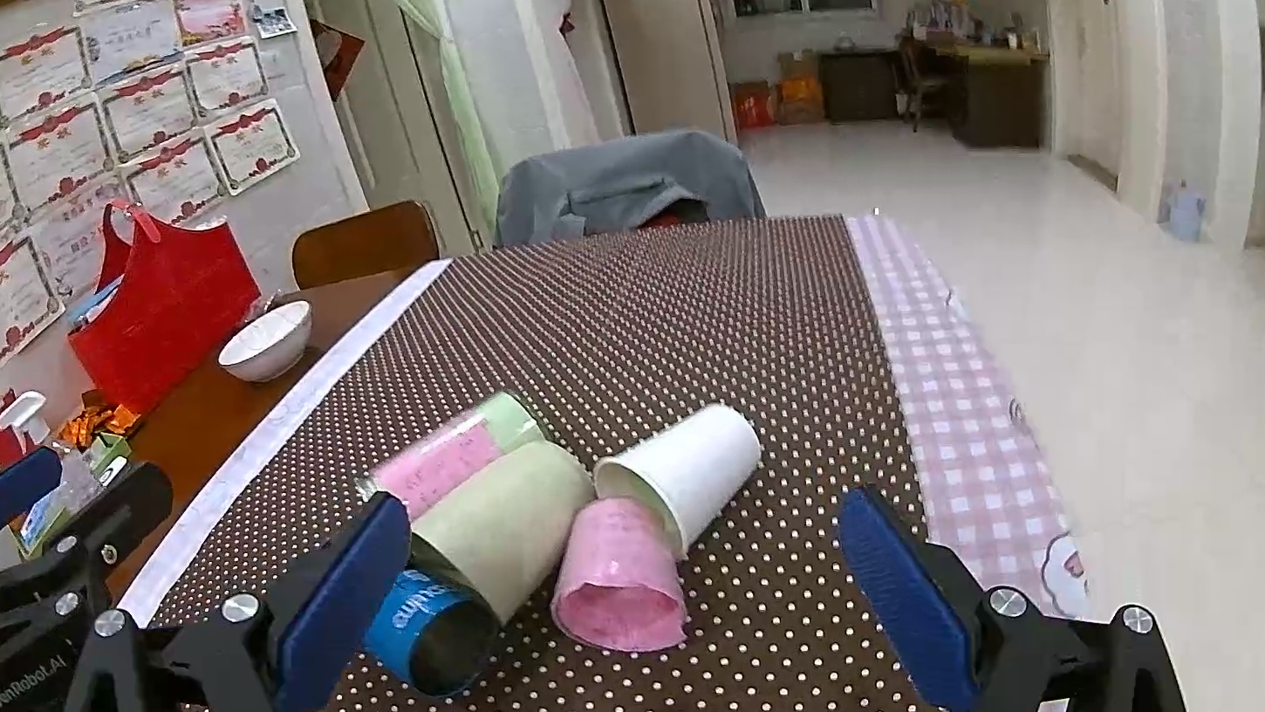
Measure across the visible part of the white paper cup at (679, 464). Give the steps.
True size ≈ 6.0 cm
Edges: (649, 438), (725, 504)
Size in the image = √((725 - 649)² + (504 - 438)²) = 101 px
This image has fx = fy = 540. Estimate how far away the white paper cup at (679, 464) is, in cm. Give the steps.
Depth = focal length × true size / size in the image = 540 × 6.0 / 101 = 32.1 cm
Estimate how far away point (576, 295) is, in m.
0.643
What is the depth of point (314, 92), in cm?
135.9
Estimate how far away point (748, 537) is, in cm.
31.3
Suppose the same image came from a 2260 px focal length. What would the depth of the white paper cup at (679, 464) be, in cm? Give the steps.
Depth = focal length × true size / size in the image = 2260 × 6.0 / 101 = 134.3 cm
